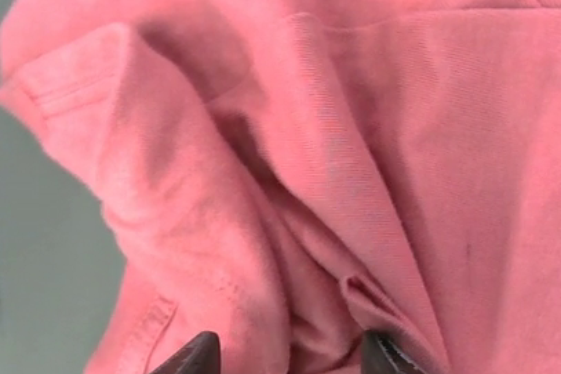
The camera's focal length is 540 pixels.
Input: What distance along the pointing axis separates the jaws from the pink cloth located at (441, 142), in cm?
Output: 3.5 cm.
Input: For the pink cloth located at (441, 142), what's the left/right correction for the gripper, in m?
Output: 0.040 m right.
